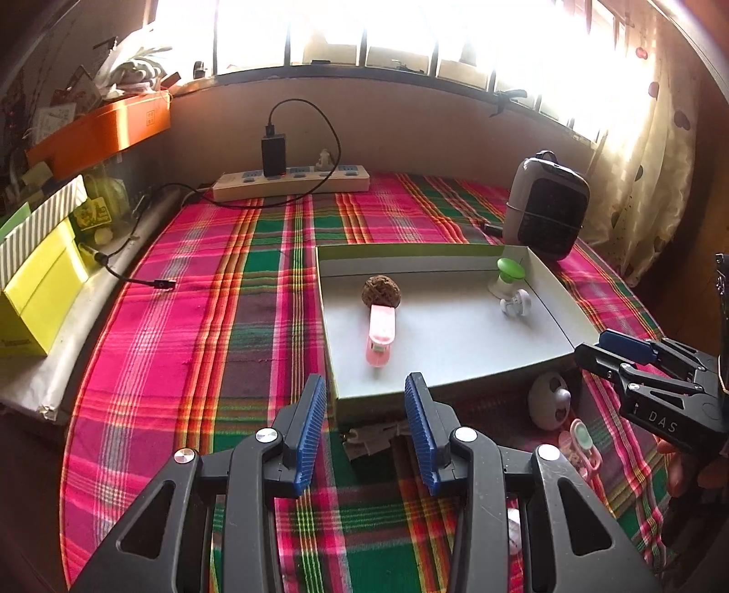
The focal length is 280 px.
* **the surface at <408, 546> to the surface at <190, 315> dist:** 24 centimetres
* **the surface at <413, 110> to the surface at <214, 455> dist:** 59 centimetres
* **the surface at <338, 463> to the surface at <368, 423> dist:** 3 centimetres
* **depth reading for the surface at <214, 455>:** 7 centimetres
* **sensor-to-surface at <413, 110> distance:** 44 centimetres
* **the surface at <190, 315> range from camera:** 22 centimetres
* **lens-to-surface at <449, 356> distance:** 21 centimetres
